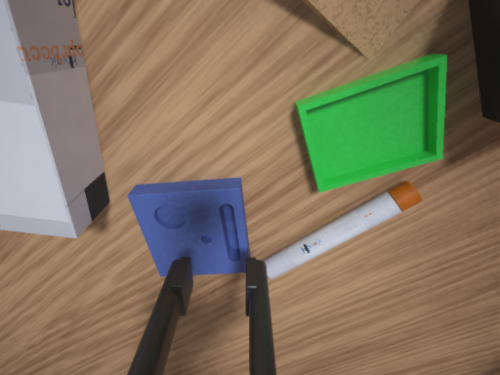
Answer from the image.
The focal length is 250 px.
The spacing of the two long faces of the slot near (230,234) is 0.010 metres.
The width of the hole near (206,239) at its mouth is 0.008 metres.
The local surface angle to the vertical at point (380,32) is 78°.
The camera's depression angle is 59°.
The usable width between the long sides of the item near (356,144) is 0.050 metres.
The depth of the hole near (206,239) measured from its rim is 0.006 metres.
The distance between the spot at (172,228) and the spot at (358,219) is 0.128 metres.
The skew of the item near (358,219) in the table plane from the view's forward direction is 48°.
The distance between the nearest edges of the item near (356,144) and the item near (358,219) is 0.013 metres.
